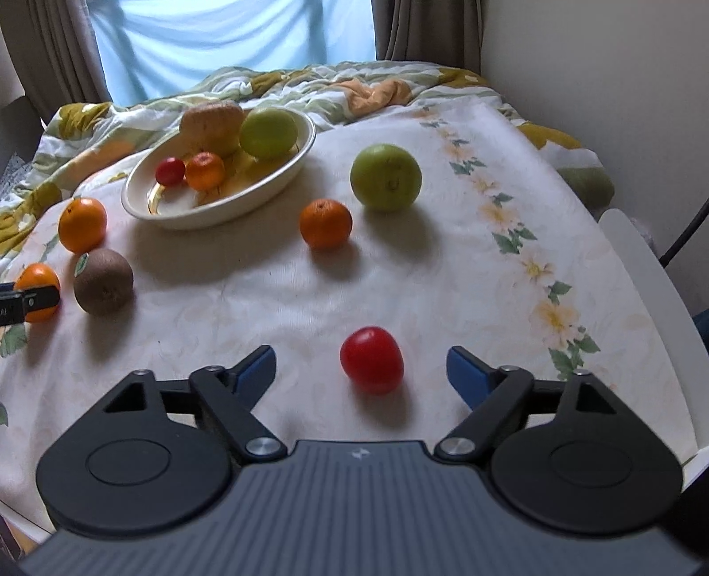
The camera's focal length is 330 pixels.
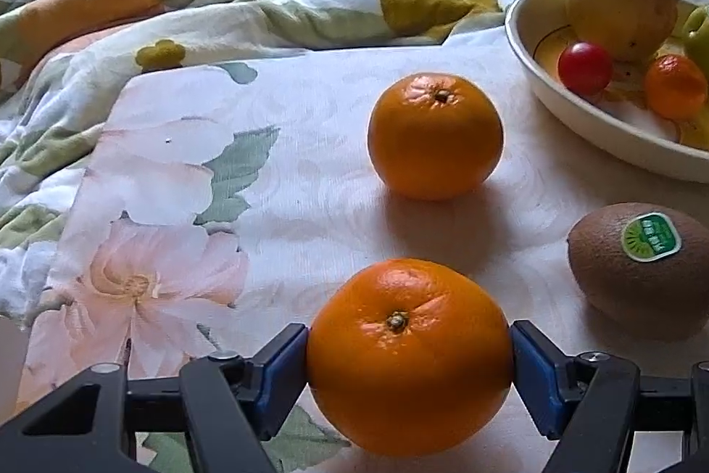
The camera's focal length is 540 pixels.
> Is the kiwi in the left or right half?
right
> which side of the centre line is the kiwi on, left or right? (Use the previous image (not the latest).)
left
